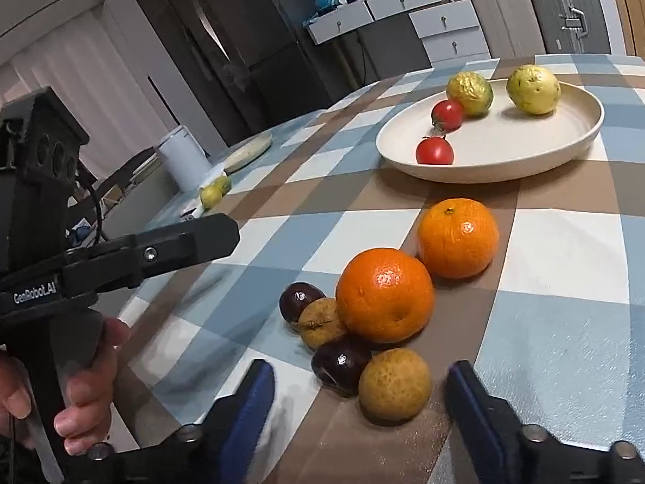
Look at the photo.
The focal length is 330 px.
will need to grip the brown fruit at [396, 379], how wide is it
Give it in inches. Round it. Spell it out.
One inch

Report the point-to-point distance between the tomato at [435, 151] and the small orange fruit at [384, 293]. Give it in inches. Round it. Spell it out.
Six inches

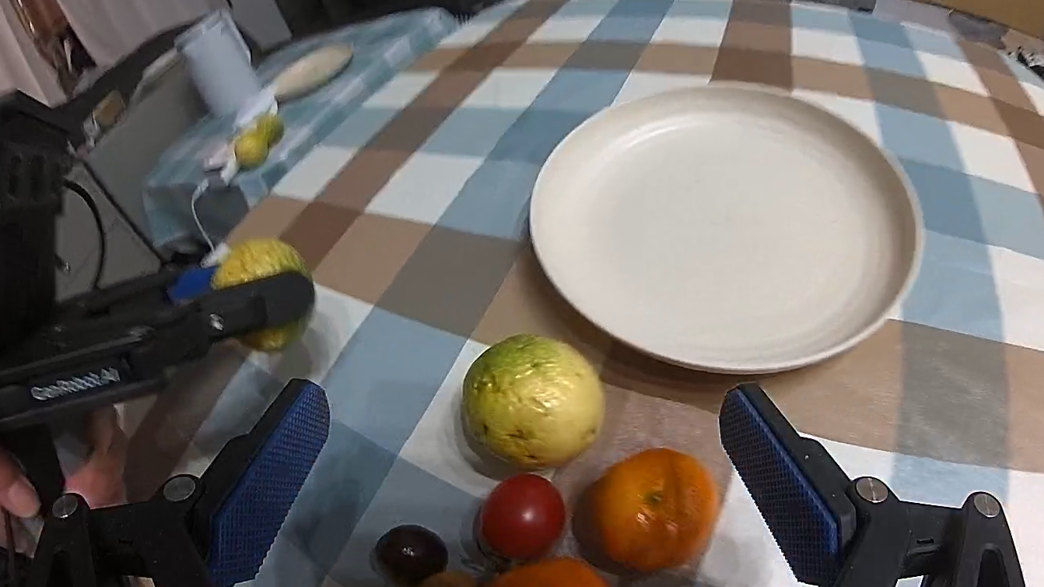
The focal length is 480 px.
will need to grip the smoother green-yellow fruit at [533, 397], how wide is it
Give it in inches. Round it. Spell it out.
Two inches

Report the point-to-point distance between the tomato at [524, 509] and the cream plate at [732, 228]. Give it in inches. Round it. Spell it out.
Seven inches

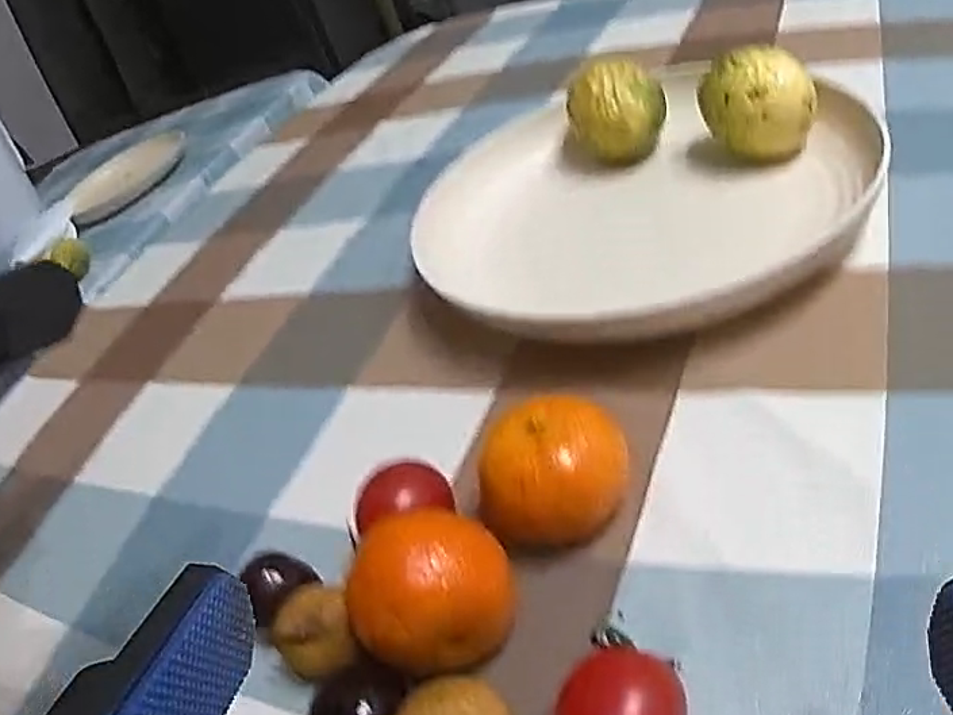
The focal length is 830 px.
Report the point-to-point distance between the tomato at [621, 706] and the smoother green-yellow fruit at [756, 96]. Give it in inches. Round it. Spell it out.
Ten inches

